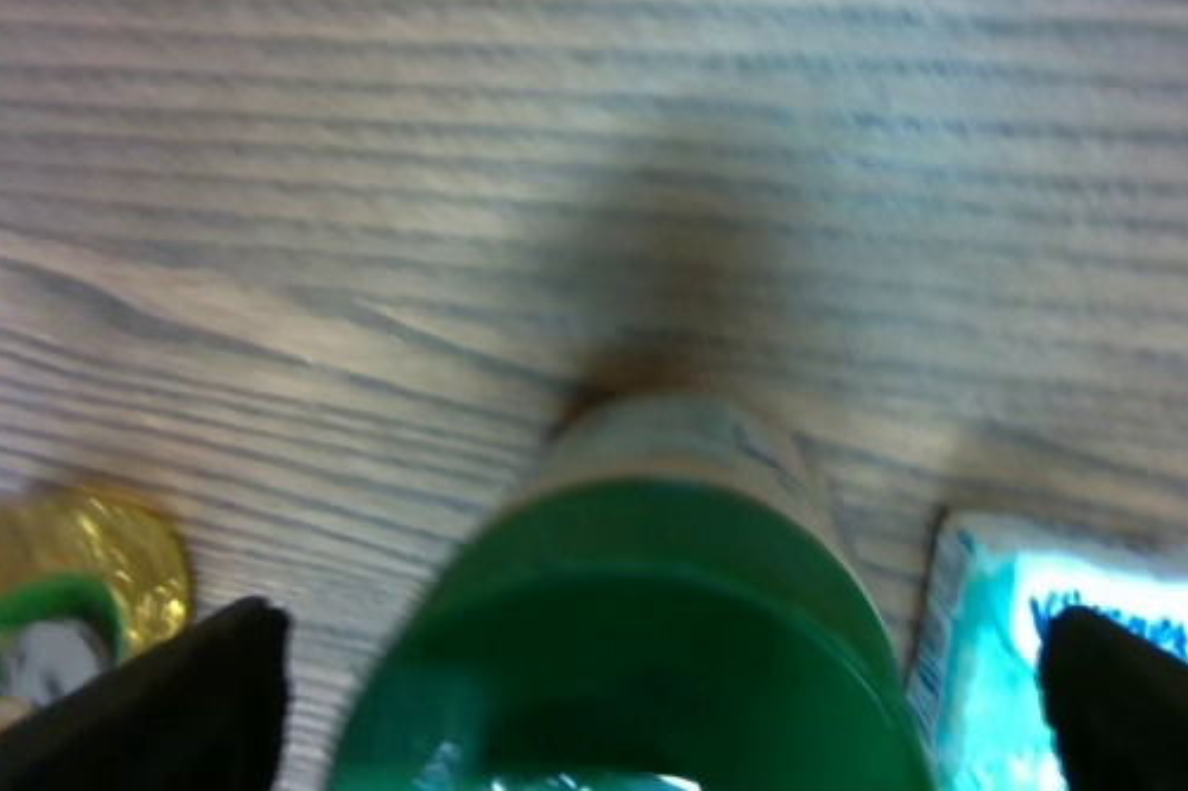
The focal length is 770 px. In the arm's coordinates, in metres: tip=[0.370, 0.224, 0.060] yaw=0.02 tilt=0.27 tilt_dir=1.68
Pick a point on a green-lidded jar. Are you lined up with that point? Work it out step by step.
Green-lidded jar: at (640, 647)
Going straight down, the gripper lands at: (693, 480)
Offset right in the image ≈ -0.004 m
Offset up in the image ≈ 0.012 m (measured parallel to the ground, though from here the point appears below the landing spot)
Image right, in the arm's axes = (cos(yaw), sin(yaw)) = (cos(0.02), sin(0.02)) = (1.000, 0.020)
Image up, in the arm's axes = (-sin(yaw), cos(yaw)) = (-0.020, 1.000)
Move = offset right * image right + offset up * image up = -0.004 * (1.000, 0.020) + 0.012 * (-0.020, 1.000) = (-0.004, 0.012) m
Target = tip + move = (0.370, 0.224) + (-0.004, 0.012) = (0.366, 0.236) m
Length of the move = sqrt((-0.004)^2 + 0.012^2) = 0.013 m
Lined up (within 0.02 m)? 0.013 < 0.02, so yes
